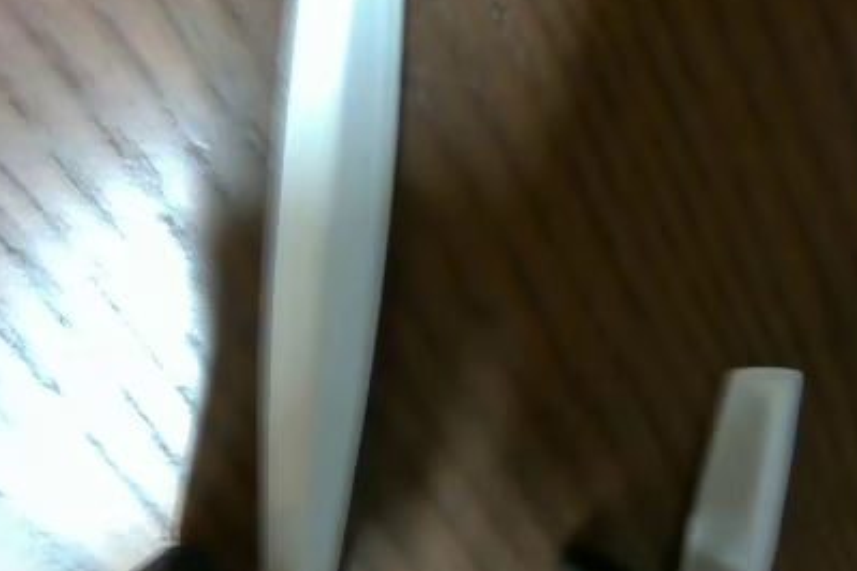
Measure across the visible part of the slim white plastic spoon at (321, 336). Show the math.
True size ~ 1.1 cm
Edges: (267, 331), (372, 342)
Apparent size = sqrt((372 - 267)**2 + (342 - 331)**2) = 106 px
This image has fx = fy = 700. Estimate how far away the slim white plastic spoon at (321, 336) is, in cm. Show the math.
Distance = focal length * true size / apparent size = 700 * 1.1 / 106 = 7.3 cm
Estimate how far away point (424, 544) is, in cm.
9.0
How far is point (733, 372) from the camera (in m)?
0.08
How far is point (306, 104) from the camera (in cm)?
6.6
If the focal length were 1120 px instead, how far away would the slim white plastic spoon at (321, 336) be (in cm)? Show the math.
Distance = focal length * true size / apparent size = 1120 * 1.1 / 106 = 11.6 cm
